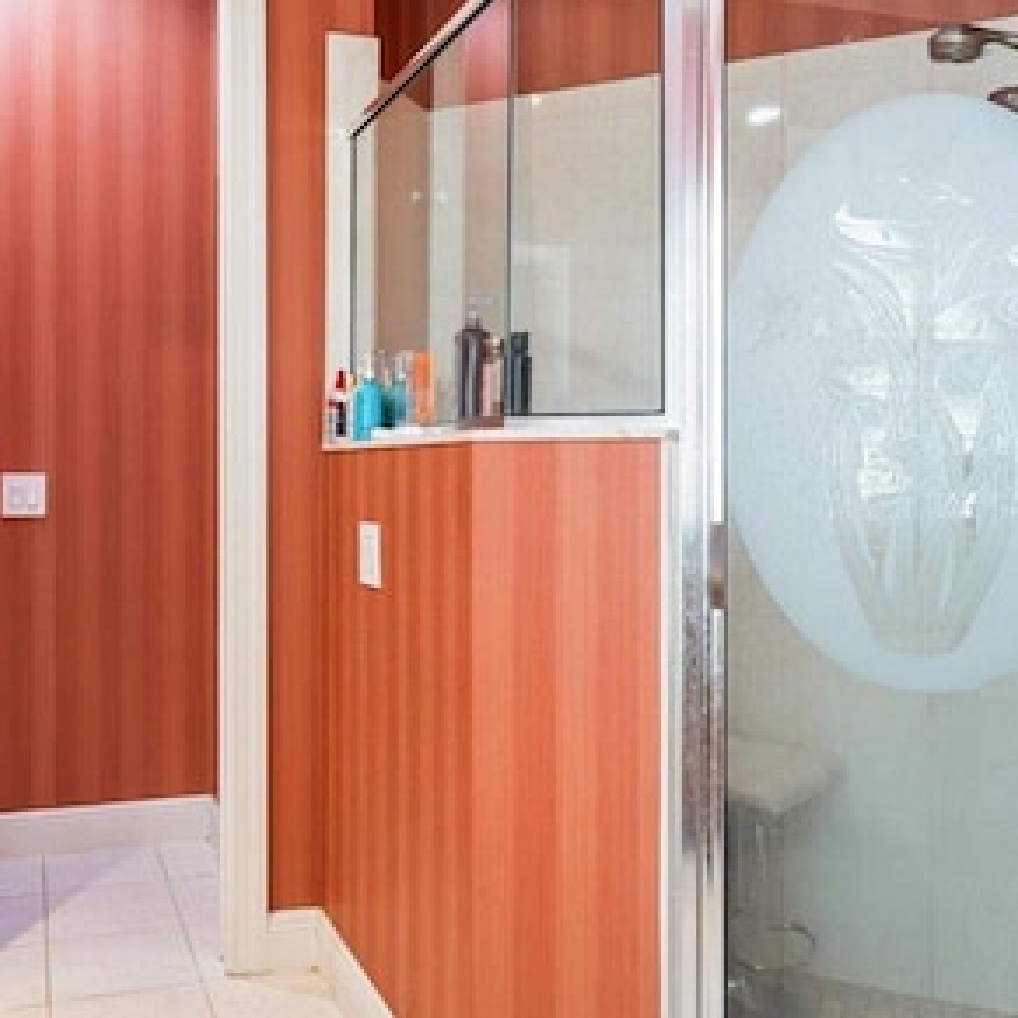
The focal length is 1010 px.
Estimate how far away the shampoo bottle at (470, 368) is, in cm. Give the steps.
Endpoints: (474, 311), (464, 425)
True span ≈ 22.1 cm
Span in pixels = √((474 − 464)² + (425 − 311)²) = 114 px
Distance = focal length × true span / span in pixels = 1010 × 22.1 / 114 = 195.8 cm
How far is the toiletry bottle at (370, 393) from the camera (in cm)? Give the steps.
Endpoints: (367, 357), (369, 441)
True span ≈ 18.8 cm
Span in pixels = √((369 − 367)² + (441 − 357)²) = 84 px
Distance = focal length × true span / span in pixels = 1010 × 18.8 / 84 = 226.0 cm
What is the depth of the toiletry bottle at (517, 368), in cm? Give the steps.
Endpoints: (517, 330), (517, 417)
True span ≈ 15.8 cm
Span in pixels = 417 − 330 = 87 px
Distance = focal length × true span / span in pixels = 1010 × 15.8 / 87 = 183.4 cm
